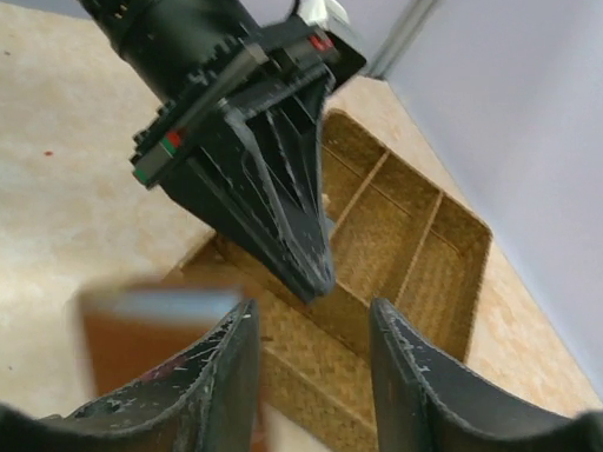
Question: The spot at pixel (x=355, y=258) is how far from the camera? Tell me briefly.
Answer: Looking through the camera, the spot at pixel (x=355, y=258) is about 0.560 m away.

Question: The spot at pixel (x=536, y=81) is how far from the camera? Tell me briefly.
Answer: Looking through the camera, the spot at pixel (x=536, y=81) is about 0.699 m away.

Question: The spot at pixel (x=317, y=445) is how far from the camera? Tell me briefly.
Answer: Looking through the camera, the spot at pixel (x=317, y=445) is about 0.401 m away.

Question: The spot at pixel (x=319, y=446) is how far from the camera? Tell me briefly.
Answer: Looking through the camera, the spot at pixel (x=319, y=446) is about 0.402 m away.

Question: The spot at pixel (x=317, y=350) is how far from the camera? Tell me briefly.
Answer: Looking through the camera, the spot at pixel (x=317, y=350) is about 0.460 m away.

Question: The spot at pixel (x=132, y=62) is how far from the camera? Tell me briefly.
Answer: Looking through the camera, the spot at pixel (x=132, y=62) is about 0.228 m away.

